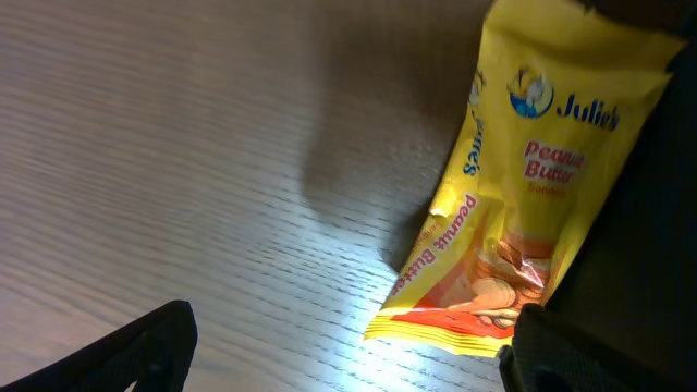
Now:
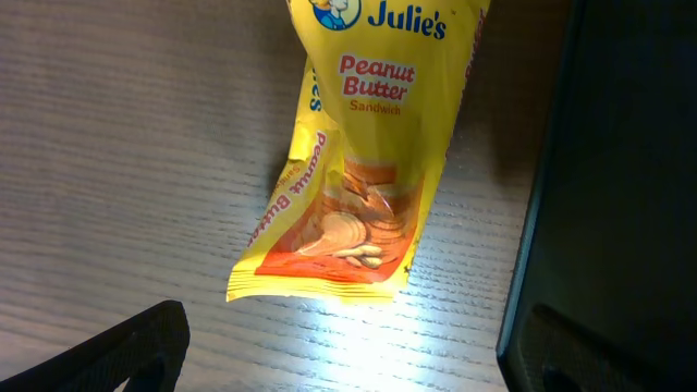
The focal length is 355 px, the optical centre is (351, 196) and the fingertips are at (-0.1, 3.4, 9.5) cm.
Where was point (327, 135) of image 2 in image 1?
[478, 199]
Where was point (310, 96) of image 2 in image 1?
[465, 160]
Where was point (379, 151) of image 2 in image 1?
[544, 230]
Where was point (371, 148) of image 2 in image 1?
[538, 226]
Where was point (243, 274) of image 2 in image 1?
[382, 319]
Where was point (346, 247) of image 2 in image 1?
[487, 308]
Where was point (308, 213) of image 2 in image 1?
[456, 272]
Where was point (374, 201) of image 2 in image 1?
[526, 272]
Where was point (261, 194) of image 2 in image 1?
[388, 238]
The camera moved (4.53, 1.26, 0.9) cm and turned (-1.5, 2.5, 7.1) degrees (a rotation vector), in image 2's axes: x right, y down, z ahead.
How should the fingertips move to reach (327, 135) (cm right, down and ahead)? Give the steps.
Match in image 1: (478, 199)
Lens distortion: small
With the camera's turn undone = (478, 199) rotated by (1.5, -2.5, -7.1) degrees = (460, 175)
Disparity in x = 460 - 327 = 133 px
Pixels from centre = 460 - 351 = 109 px
Depth = (focal length × move right - pixels from centre × move ahead) / disparity = (355 × 4.53 - 109 × 0.9) / 133 = (1608.15 - 98.1) / 133 = 1510.05 / 133 = 11.4 cm
Right of the camera = (x - centre x) × depth / focal length = (327 - 351) × 11.4 / 355 = -0.8 cm
Down from the camera = (y - centre y) × depth / focal length = (135 - 196) × 11.4 / 355 = -2.0 cm
Offset = (right, down, depth) - fingertips = (-0.8, -2.0, 11.4) - (-0.1, 3.4, 9.5) = (-0.7, -5.4, 1.9) cm
Would closing now pinch that exact spot? no
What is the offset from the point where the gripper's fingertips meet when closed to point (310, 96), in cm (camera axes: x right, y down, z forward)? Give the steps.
Match in image 1: (465, 160)
Lens distortion: small
With the camera's turn undone = (465, 160) rotated by (1.5, -2.5, -7.1) degrees = (443, 138)
Disparity in x = 443 - 310 = 133 px
Pixels from centre = 443 - 351 = 92 px
Depth = (focal length × move right - pixels from centre × move ahead) / disparity = (355 × 4.53 - 92 × 0.9) / 133 = (1608.15 - 82.8) / 133 = 1525.35 / 133 = 11.5 cm
Right of the camera = (x - centre x) × depth / focal length = (310 - 351) × 11.5 / 355 = -1.3 cm
Down from the camera = (y - centre y) × depth / focal length = (96 - 196) × 11.5 / 355 = -3.2 cm
Offset = (right, down, depth) - fingertips = (-1.3, -3.2, 11.5) - (-0.1, 3.4, 9.5) = (-1.2, -6.6, 2.0) cm
Would closing now pinch that exact spot? no
